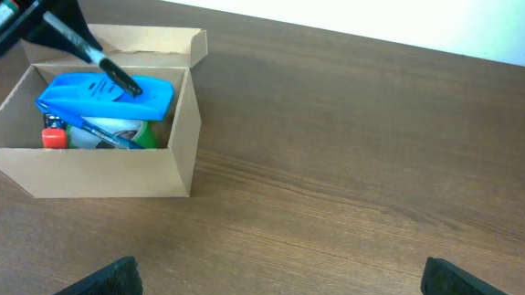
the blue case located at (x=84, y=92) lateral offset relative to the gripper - Left: 23.2cm
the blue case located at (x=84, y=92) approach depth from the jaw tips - 26.8cm
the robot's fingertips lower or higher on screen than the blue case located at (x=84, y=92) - Lower
